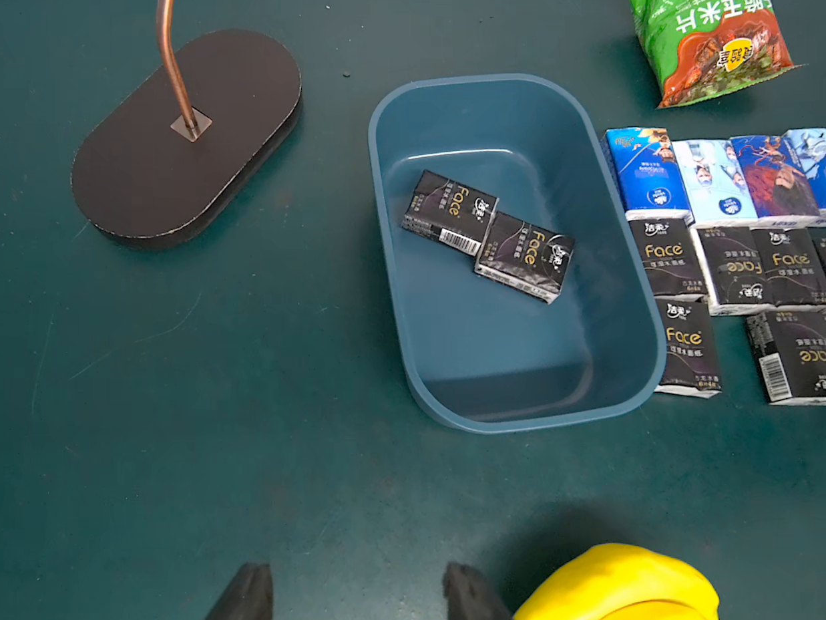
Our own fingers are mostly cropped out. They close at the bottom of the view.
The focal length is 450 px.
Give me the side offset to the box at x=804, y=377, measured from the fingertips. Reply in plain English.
It comes to 30.8 centimeters right.
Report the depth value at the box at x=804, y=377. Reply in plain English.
It's 31.0 centimeters away.
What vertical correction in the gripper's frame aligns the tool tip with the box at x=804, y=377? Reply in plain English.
You'd move 7.4 centimeters down.
